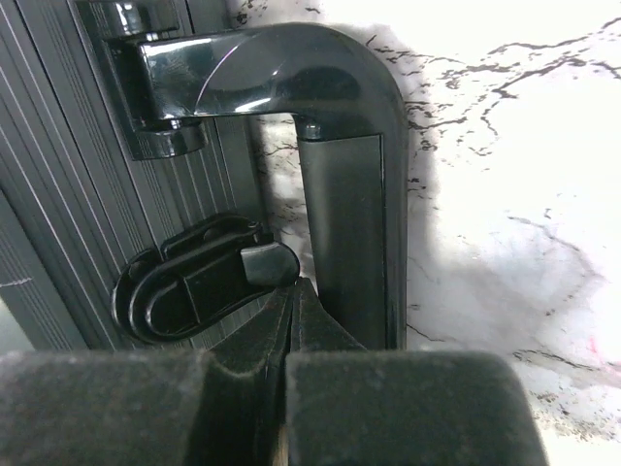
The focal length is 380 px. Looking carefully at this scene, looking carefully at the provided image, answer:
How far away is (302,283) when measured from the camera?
0.13 meters

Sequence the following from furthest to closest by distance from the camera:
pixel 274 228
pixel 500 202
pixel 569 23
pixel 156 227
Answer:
1. pixel 274 228
2. pixel 156 227
3. pixel 500 202
4. pixel 569 23

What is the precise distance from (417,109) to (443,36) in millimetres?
17

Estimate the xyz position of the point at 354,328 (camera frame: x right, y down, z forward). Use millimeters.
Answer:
(12, 28, 115)

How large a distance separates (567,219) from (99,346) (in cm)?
12.7

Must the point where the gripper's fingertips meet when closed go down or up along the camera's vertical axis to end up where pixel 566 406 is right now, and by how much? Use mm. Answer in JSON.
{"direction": "down", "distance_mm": 28}

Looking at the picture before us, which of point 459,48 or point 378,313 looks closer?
point 459,48

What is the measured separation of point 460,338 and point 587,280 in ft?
0.14

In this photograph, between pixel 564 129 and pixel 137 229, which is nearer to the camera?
pixel 564 129

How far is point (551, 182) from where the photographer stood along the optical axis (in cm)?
8.3

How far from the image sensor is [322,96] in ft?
0.28

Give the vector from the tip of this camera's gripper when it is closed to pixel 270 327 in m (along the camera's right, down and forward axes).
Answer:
(-0.005, 0.003, -0.056)

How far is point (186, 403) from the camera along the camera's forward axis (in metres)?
0.03

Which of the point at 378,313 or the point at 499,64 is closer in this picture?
the point at 499,64

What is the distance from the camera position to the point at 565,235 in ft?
0.28

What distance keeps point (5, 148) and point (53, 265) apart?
30mm

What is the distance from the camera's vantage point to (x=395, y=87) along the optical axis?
0.09 meters

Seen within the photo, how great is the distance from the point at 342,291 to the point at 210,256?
4.3cm

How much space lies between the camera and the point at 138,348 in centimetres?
11.8

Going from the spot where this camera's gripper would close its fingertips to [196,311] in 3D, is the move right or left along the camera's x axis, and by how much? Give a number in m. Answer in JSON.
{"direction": "left", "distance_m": 0.030}

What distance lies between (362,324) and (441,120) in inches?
2.41

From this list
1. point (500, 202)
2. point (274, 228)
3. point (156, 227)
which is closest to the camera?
point (500, 202)

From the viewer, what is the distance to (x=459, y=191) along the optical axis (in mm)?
98

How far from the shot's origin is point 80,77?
0.301 feet

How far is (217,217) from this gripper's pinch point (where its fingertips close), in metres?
0.04

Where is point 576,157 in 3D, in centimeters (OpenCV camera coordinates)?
(5.4, -1.6, 7.8)

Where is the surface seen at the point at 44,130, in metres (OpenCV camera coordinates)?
(-0.064, -0.025, 0.090)
